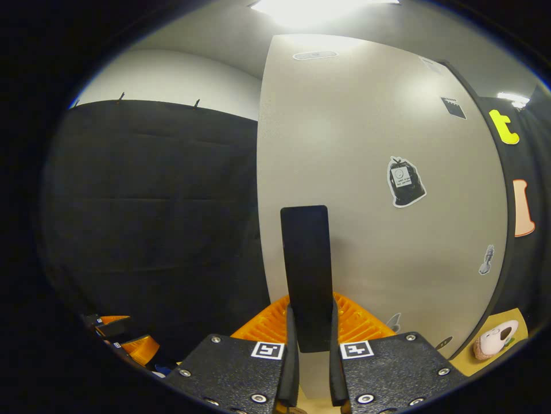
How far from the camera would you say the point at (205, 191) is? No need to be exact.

approx. 70 cm

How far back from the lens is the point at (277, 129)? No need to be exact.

approx. 19 cm

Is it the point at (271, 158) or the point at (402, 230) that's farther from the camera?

the point at (271, 158)

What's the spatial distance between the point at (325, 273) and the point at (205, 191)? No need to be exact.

approx. 67 cm

